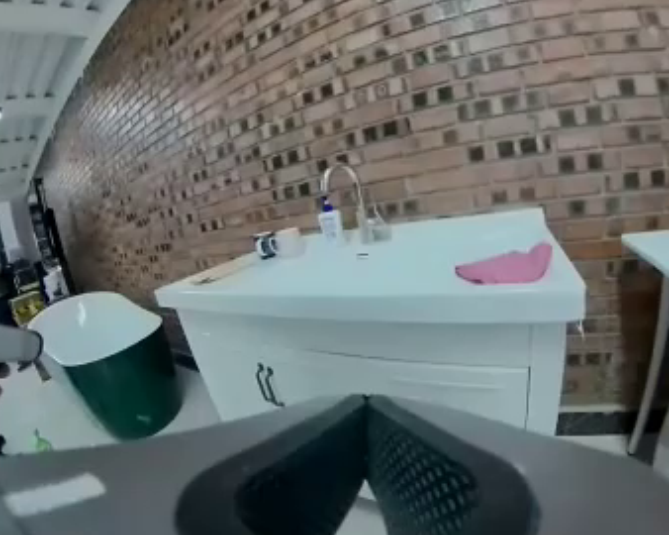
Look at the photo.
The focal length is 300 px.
| shallower of the point at [549, 197] and the point at [367, 220] | the point at [549, 197] |
| range the point at [616, 278] to the point at [588, 355] | 27 cm |
| distance camera to the point at [588, 355] | 74 cm |
| depth order the point at [616, 278] vs the point at [175, 74] - farther | the point at [175, 74] |
